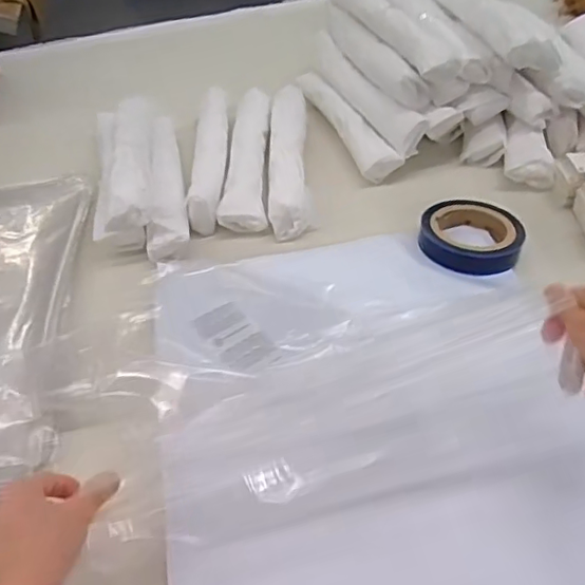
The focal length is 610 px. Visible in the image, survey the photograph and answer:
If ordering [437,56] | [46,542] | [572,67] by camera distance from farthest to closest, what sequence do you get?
[572,67] → [437,56] → [46,542]

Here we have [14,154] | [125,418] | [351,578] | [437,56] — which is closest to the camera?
[351,578]

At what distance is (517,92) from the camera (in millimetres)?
775

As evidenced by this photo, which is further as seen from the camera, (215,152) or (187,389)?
(215,152)

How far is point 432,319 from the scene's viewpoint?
519mm

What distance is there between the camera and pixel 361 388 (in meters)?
0.51

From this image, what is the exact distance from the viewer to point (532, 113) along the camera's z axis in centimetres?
76.4

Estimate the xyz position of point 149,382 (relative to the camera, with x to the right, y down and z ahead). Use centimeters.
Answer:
(-12.2, 7.7, 51.5)

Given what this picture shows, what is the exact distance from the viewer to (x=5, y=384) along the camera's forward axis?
589 mm

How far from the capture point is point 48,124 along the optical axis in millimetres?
1116

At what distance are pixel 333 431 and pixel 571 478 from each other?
196mm

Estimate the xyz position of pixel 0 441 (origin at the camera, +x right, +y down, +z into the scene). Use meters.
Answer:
(-0.261, 0.134, 0.542)

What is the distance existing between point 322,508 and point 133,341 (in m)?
0.25

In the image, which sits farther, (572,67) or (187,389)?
(572,67)

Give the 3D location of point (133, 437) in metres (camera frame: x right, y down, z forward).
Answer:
(-0.133, 0.121, 0.506)

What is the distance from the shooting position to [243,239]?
0.73m

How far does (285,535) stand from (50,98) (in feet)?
3.20

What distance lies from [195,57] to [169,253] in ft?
2.24

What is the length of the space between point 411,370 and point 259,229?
29.6cm

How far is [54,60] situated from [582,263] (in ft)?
3.31

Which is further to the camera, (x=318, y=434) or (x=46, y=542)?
(x=318, y=434)

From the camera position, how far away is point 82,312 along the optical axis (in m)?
0.65

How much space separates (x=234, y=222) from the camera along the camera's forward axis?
0.73 m
